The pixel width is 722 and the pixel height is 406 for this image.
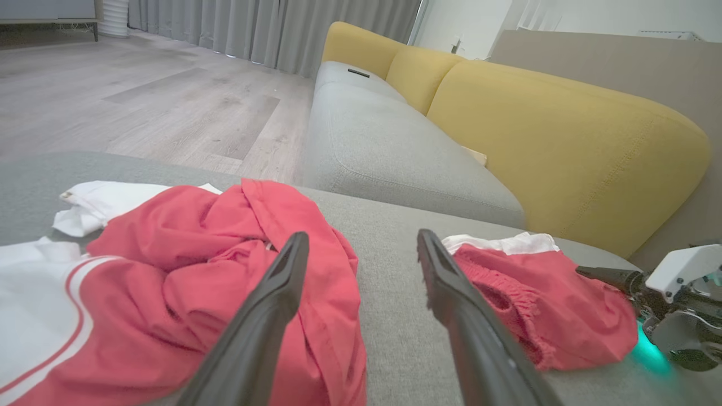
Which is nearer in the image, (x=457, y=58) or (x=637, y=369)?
(x=637, y=369)

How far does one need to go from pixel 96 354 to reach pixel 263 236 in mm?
99

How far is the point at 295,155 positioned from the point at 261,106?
2.443ft

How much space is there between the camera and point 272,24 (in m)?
2.98

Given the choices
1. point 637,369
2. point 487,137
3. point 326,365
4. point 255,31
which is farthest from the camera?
point 255,31

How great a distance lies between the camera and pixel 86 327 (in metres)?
0.14

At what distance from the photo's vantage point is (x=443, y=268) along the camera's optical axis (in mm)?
82

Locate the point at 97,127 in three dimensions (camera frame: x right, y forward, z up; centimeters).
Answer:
(-103.0, 103.0, 34.7)

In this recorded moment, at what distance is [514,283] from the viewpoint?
0.23 meters

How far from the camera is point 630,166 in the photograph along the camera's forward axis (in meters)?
0.58

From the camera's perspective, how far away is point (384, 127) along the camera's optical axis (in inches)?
32.56

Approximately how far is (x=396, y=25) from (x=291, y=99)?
1.83 meters

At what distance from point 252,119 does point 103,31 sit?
1965mm

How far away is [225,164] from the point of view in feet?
3.55

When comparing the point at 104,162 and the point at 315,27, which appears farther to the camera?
the point at 315,27

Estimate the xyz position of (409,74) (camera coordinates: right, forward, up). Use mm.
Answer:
(343, 1954, 1007)

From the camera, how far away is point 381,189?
59.3 cm

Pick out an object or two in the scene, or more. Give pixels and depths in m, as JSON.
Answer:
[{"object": "wooden floor", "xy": [112, 96], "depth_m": 1.288}, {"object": "elastic waistband", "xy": [520, 307], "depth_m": 0.210}, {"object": "grey seat", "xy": [383, 146], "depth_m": 0.683}]
